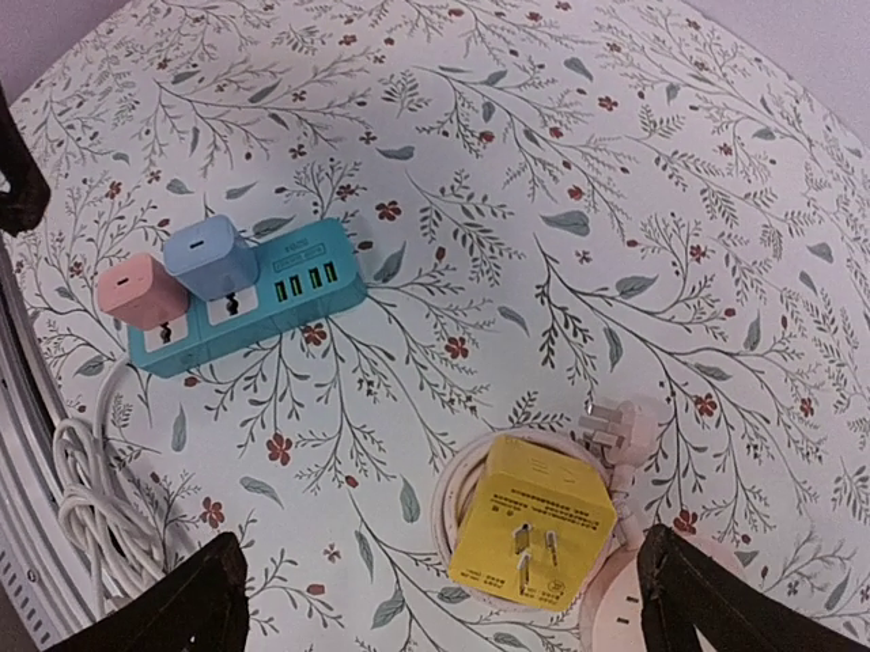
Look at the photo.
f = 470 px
Input: From the camera's view, a person staring at the pink socket hears 'look at the yellow plug adapter'. Which way do they turn, left or right?
Output: Right
Input: To approach the yellow plug adapter from the side facing the pink socket, do I come in from the left or right, in the camera view?
Output: Left
